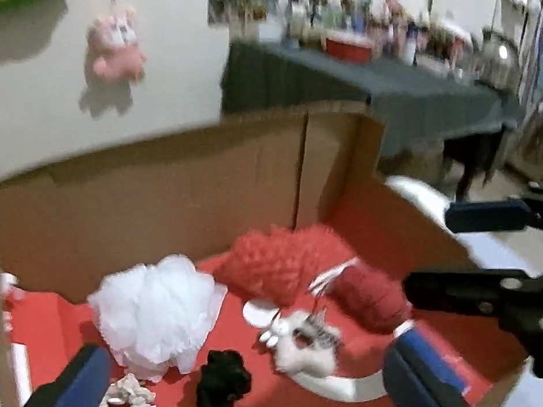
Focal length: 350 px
### Reading the image from its top edge downward, does the white tissue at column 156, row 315 come before the black pompom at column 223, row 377? Answer in JSON.
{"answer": "yes"}

### If this picture were rotated 90 degrees counterclockwise, which of the black pompom or the white tissue would be further left? Answer in JSON.
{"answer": "the white tissue"}

### With x increasing rightward, is the step dx from the white tissue to the image centre positive? Answer in JSON.
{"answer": "yes"}

